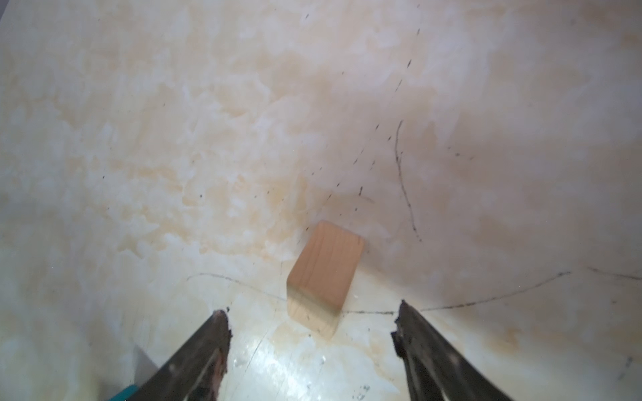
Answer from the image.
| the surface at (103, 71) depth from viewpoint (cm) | 21 |
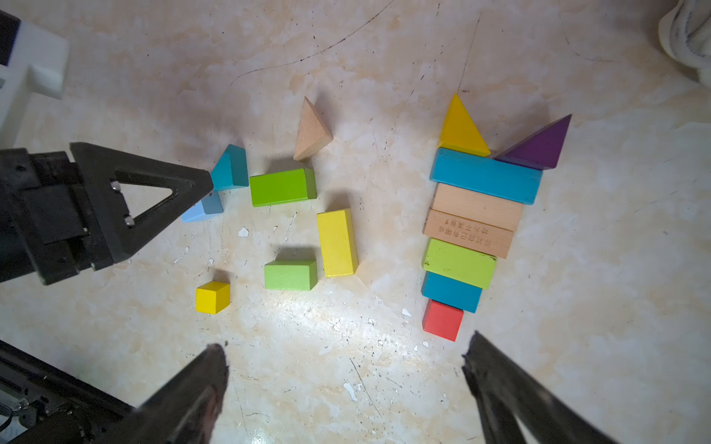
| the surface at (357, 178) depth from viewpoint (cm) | 26 |
